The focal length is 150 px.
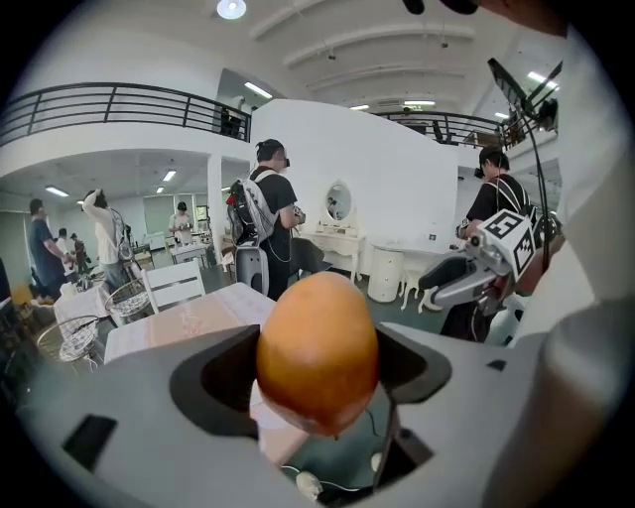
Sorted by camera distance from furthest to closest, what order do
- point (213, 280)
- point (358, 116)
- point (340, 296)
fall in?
point (213, 280) → point (358, 116) → point (340, 296)

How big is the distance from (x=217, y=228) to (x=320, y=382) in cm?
357.9

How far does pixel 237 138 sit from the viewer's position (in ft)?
9.243

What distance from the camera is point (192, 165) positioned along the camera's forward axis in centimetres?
279.0

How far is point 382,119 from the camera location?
1.726m

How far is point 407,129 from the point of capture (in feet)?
5.304

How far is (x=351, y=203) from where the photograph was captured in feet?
7.573

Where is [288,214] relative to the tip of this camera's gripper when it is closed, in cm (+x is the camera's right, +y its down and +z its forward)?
(-20.9, -31.6, 87.6)

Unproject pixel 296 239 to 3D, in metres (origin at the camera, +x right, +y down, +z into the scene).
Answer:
(-0.248, -0.159, 1.691)

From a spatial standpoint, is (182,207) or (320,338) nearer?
(320,338)

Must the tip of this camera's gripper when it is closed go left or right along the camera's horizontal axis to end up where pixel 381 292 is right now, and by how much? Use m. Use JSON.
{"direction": "right", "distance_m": 0.814}

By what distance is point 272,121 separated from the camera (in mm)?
2600

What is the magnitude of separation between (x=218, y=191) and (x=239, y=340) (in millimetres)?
3615

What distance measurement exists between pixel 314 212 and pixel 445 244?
2.181m

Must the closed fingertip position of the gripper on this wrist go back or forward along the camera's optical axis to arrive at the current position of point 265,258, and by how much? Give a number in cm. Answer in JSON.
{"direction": "forward", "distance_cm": 86.7}

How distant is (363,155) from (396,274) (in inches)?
72.05

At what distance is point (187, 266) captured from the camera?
0.775 metres

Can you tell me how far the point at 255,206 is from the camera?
0.868 metres

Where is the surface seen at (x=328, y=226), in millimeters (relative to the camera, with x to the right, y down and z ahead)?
(187, -457, 2513)

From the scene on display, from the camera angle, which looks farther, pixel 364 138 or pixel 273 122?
pixel 273 122

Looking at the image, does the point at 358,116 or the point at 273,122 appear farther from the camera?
the point at 273,122

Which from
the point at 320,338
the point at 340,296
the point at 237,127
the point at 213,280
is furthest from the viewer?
the point at 237,127

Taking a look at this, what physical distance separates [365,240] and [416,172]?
127.7 centimetres

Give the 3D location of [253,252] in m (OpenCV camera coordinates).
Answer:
(-0.446, -0.007, 0.990)

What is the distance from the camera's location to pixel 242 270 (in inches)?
41.98

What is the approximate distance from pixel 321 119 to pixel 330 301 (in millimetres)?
3174

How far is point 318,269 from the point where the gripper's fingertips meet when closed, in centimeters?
162.2
